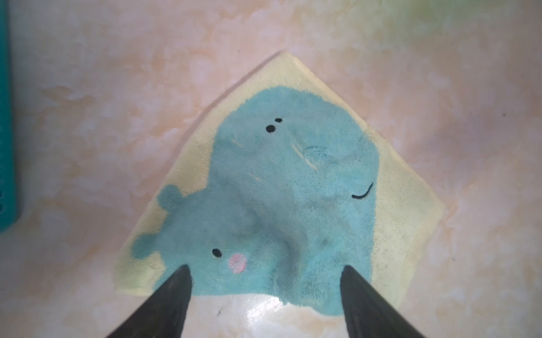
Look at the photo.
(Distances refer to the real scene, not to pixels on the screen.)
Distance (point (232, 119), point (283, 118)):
46 mm
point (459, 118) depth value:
204 mm
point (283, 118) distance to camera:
173 mm
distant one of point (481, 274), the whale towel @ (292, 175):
point (481, 274)
